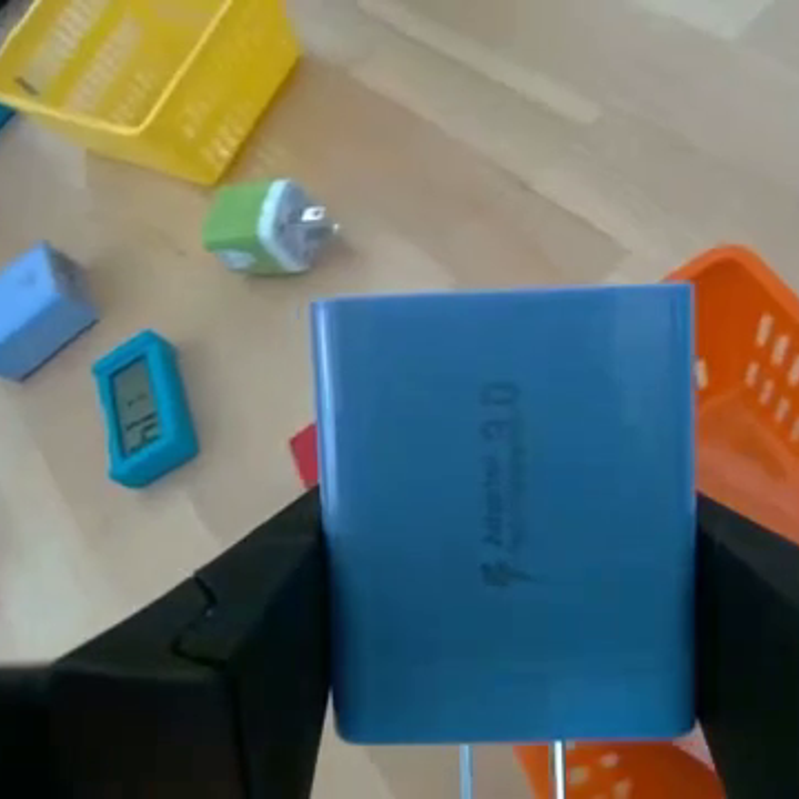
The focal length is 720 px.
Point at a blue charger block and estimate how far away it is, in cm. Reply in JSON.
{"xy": [504, 533], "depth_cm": 8.1}
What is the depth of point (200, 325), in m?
0.33
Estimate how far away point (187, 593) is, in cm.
7.1
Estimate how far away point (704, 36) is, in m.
0.28
